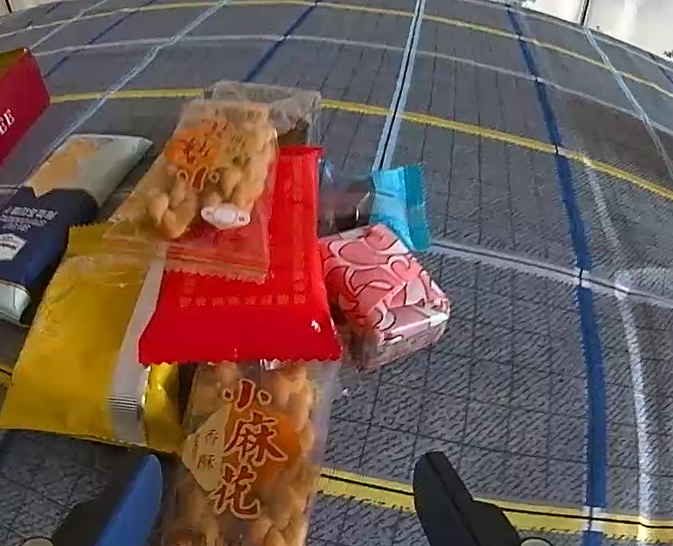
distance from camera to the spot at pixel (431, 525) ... 90 mm
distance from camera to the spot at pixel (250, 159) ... 159 mm
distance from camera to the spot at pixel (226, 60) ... 324 mm
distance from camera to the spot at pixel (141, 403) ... 130 mm
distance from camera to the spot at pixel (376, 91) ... 291 mm
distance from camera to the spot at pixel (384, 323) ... 147 mm
